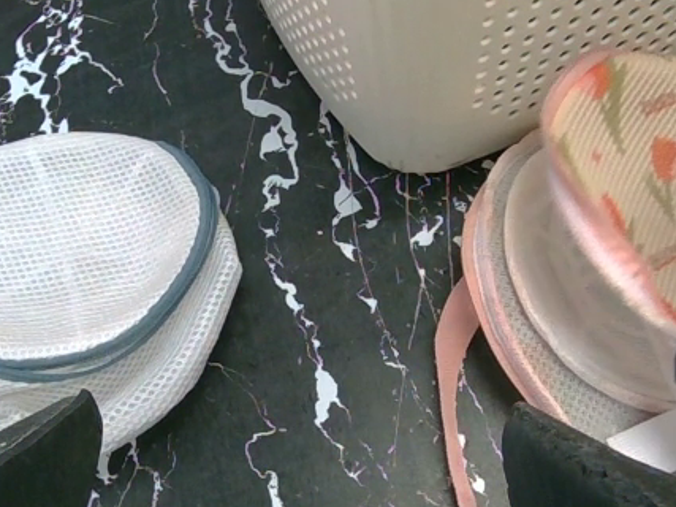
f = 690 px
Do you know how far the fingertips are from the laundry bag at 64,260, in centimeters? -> Around 24.6 cm to the laundry bag at 64,260.
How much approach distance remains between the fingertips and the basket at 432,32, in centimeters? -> About 18.0 cm.
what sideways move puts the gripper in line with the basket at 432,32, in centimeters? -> 5.0 cm right.
